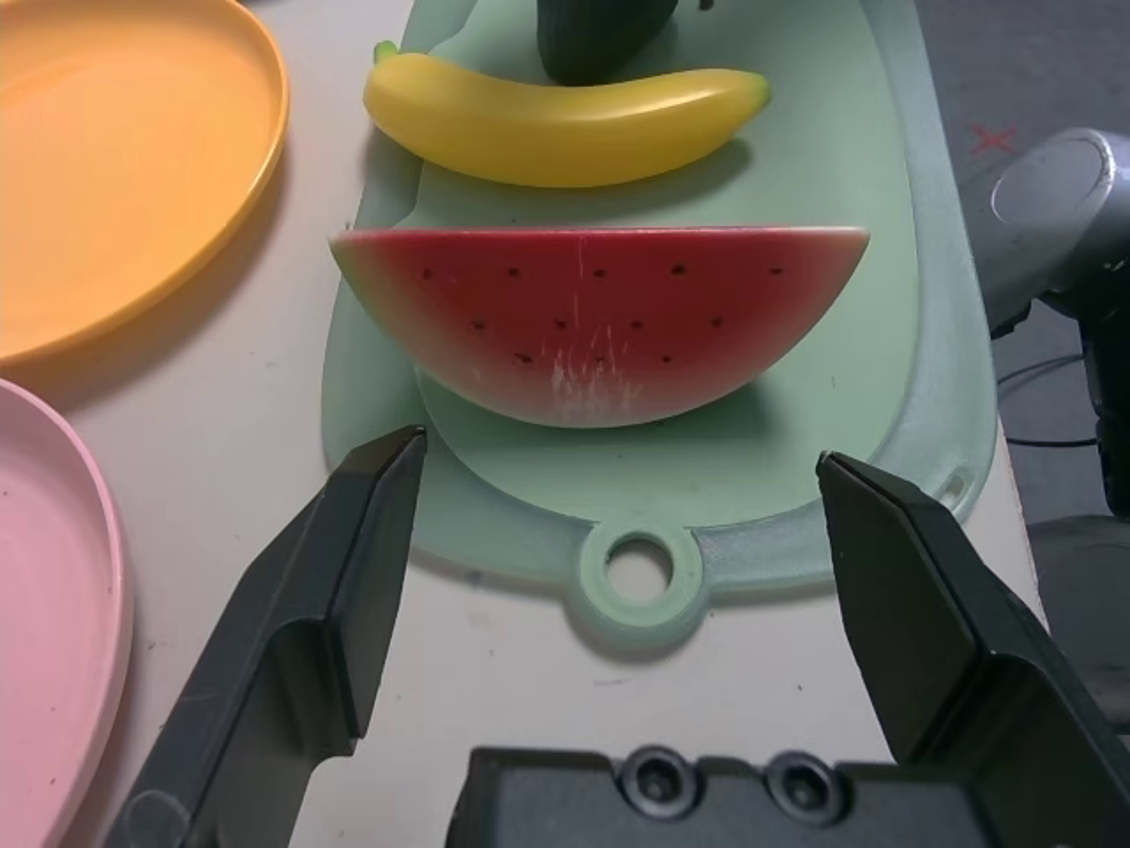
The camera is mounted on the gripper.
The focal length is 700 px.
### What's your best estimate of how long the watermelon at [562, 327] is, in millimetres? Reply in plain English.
The longest measurement of the watermelon at [562, 327] is around 105 mm.

